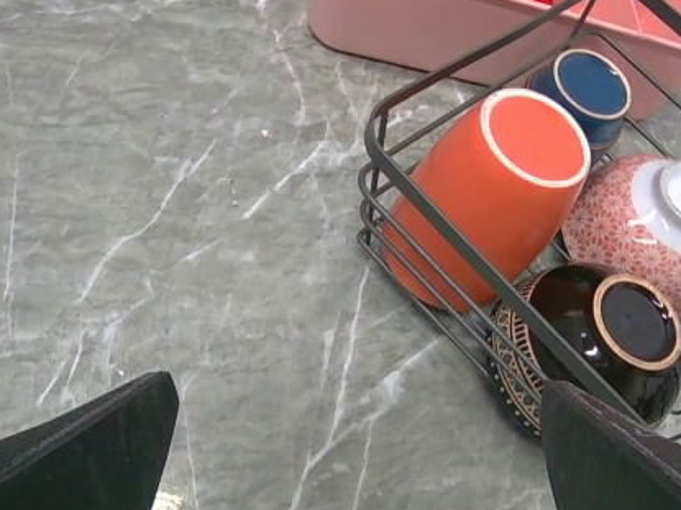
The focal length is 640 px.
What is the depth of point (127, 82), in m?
0.395
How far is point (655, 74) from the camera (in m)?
0.470
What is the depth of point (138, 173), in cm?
37.1
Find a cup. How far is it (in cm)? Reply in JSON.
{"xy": [583, 81], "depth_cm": 36.0}
